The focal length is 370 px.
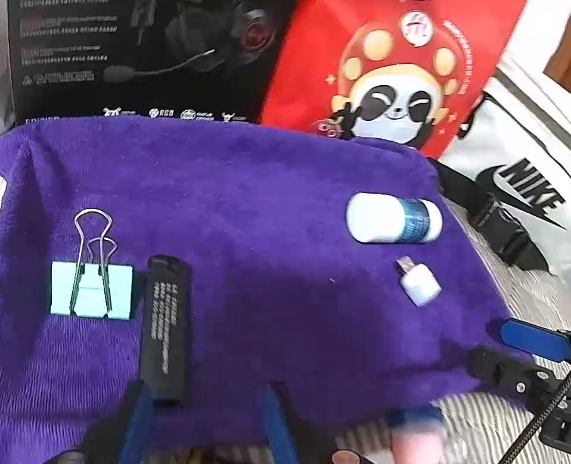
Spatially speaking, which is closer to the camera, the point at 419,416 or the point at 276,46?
the point at 419,416

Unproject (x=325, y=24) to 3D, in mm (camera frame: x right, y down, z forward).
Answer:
(39, -163, 254)

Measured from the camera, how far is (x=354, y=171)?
1.020 ft

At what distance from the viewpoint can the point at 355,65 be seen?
285 millimetres

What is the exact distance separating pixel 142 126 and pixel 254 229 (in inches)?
4.13

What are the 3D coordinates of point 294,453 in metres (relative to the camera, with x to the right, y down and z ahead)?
(0.004, 0.050, 0.073)

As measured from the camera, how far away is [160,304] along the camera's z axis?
0.545ft

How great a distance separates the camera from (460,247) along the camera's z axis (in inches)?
11.15

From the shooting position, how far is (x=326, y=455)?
0.240ft

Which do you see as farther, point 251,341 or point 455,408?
point 455,408

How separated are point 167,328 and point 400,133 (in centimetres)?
30.1

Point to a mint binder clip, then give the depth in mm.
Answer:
[92,290], 156 mm

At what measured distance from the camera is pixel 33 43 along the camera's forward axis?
187 millimetres

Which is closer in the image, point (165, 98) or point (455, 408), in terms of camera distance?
point (455, 408)

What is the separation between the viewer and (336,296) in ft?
0.742

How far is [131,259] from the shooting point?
7.48 inches

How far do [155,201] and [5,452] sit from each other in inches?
6.89
